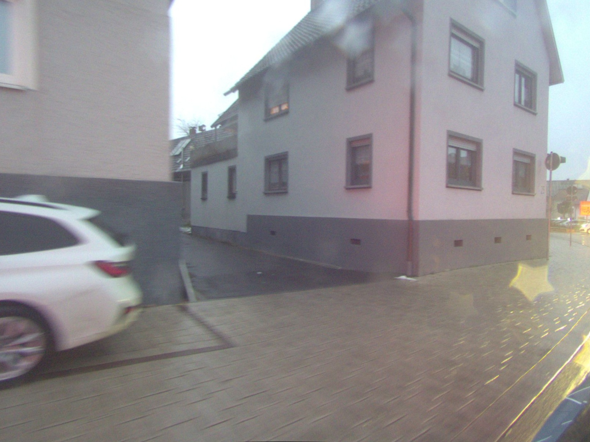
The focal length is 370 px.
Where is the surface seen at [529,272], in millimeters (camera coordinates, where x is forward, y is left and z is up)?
(9630, -6022, -1285)

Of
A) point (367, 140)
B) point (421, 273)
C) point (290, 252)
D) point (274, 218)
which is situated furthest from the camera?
point (274, 218)

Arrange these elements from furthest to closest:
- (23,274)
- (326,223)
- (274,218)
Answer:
(274,218) > (326,223) > (23,274)

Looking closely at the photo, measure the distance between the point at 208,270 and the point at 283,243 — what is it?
14.1 feet

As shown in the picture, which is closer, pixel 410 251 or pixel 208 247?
pixel 410 251

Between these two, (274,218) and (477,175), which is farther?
(274,218)

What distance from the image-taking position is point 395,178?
9.38 meters

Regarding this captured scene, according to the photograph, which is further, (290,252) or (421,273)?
(290,252)

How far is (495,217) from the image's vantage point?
11.1m

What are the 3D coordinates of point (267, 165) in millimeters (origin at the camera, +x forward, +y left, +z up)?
(14323, 1080, 2107)

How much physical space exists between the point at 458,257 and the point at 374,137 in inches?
148

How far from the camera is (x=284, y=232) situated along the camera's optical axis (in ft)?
43.2

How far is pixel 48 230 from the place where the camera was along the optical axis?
3.06 m

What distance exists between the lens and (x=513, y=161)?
554 inches

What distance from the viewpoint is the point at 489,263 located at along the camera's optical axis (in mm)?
10794

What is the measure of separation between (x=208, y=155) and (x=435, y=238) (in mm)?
13149

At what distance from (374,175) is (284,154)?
14.9 feet

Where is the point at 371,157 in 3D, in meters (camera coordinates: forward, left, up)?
(9.96, -2.08, 1.64)

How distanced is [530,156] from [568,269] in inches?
171

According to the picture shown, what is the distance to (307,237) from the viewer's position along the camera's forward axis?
1218cm

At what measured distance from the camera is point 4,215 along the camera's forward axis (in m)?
2.92

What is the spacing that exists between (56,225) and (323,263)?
28.9ft

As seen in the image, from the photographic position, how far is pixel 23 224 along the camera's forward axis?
9.76ft
